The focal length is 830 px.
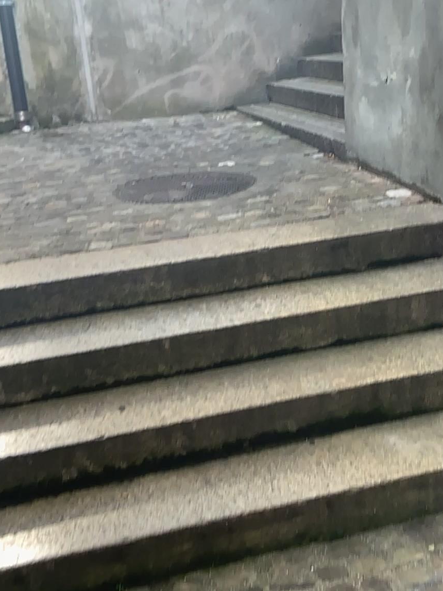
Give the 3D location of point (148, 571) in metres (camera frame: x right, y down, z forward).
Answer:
(-0.20, 0.74, 2.27)

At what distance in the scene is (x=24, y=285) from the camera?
292 cm

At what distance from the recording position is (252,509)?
2.33 meters

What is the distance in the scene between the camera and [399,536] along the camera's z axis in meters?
2.32

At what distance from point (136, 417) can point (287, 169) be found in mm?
1865

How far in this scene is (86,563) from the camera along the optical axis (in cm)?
225

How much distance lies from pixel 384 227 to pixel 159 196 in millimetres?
1090

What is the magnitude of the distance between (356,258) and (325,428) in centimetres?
77

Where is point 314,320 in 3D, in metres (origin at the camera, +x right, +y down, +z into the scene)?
(0.32, 0.09, 2.86)

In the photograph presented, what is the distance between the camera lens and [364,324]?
2899 millimetres

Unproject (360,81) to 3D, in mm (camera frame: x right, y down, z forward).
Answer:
(695, -1071, 4056)

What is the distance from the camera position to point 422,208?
3.32m

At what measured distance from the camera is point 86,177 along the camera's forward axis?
4349 mm

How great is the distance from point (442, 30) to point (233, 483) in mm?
1968

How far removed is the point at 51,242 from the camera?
3.17 metres

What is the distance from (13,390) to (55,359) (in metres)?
0.16

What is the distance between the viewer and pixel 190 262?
2992mm
